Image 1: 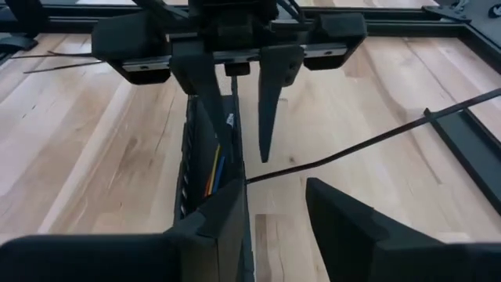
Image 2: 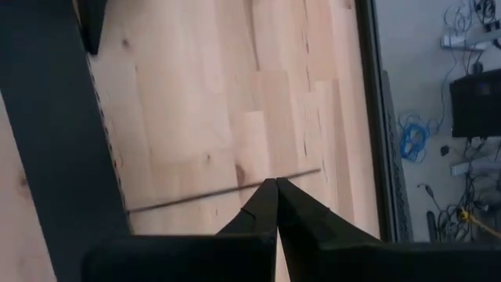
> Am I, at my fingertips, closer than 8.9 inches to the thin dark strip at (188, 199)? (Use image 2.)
yes
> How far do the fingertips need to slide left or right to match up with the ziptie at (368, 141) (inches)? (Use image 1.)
4.5 inches right
